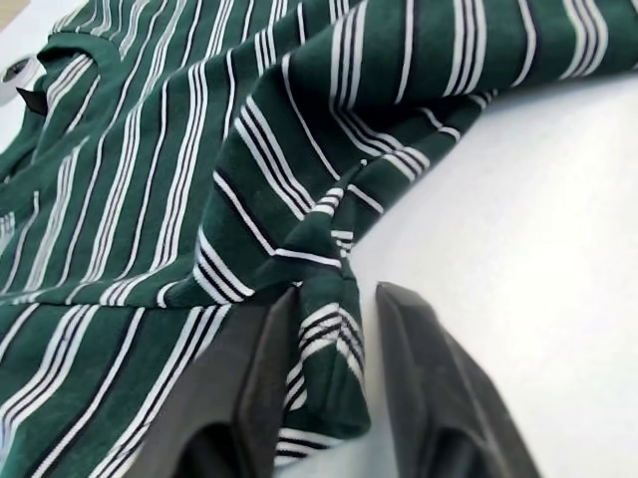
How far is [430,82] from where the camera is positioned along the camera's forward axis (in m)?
0.100

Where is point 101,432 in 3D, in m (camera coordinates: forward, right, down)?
(0.094, -0.071, 0.054)

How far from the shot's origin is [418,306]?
73 mm

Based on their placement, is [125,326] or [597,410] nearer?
[597,410]

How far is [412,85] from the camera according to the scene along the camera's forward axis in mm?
101

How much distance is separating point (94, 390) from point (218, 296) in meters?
0.052

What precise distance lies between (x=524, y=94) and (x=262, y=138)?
0.094 metres

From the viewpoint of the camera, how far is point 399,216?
0.347 ft

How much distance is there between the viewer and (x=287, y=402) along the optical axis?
0.267 ft

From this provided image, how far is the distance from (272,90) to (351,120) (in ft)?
0.093

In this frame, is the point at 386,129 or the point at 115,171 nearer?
the point at 386,129

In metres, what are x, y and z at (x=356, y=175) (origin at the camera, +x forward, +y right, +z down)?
(0.107, 0.011, -0.030)

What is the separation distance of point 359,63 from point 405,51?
0.014m

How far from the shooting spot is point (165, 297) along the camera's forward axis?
4.10 inches

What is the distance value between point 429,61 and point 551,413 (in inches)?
4.21

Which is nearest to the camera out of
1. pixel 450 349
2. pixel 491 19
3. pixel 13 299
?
pixel 450 349

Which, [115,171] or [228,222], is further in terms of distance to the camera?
[115,171]

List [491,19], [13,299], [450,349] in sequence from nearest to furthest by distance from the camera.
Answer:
[450,349]
[491,19]
[13,299]

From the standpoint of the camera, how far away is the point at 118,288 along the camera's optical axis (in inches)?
4.49

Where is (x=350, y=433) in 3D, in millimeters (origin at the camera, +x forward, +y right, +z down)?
(79, 6, 45)

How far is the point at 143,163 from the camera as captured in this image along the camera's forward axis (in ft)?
0.478

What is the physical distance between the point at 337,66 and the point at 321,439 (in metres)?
0.111

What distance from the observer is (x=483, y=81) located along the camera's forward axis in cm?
10.2
